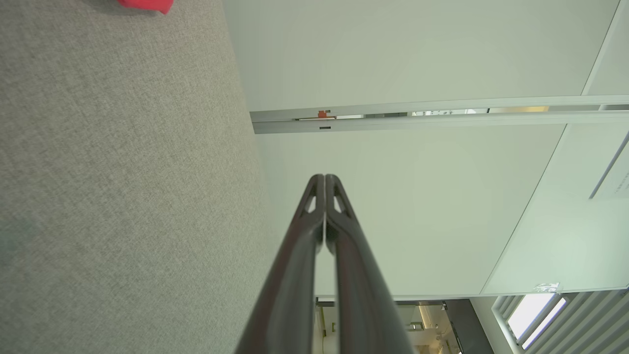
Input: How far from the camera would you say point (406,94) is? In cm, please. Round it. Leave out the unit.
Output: 68
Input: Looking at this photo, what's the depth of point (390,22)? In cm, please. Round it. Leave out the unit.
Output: 59
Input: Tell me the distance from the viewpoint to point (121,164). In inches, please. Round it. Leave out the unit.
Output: 6
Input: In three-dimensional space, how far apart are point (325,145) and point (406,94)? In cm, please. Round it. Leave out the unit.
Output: 28
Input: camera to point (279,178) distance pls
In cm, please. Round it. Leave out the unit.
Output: 86
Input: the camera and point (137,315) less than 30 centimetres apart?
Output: yes
